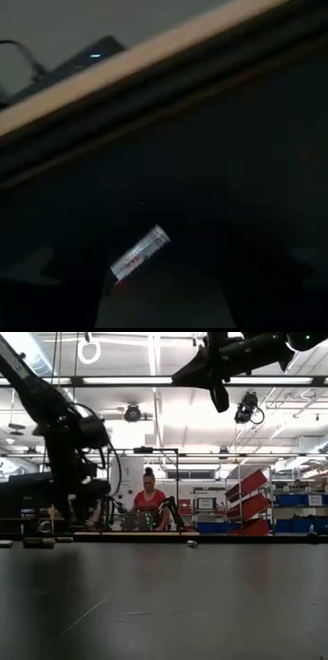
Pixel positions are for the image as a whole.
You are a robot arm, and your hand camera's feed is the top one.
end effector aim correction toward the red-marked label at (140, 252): Left by 0.4 centimeters / down by 4.2 centimeters
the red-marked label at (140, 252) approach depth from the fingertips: 3.6 centimeters
